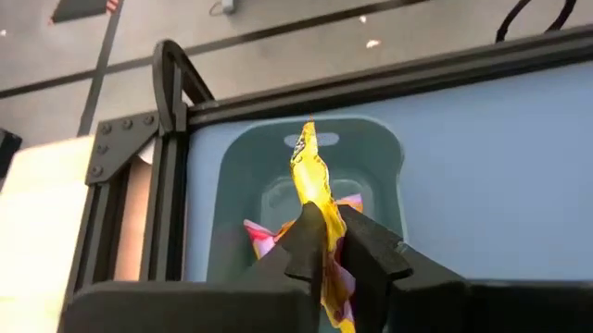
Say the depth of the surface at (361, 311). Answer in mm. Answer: Close to 77 millimetres.
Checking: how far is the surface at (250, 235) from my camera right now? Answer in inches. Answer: Looks like 7.1 inches.
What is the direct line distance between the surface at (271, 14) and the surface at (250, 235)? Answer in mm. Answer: About 1672 millimetres.
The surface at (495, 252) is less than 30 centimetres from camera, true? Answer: Yes.
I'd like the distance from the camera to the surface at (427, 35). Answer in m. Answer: Roughly 1.350 metres from the viewpoint.
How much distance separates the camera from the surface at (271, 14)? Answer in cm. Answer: 160.3 centimetres, roughly.
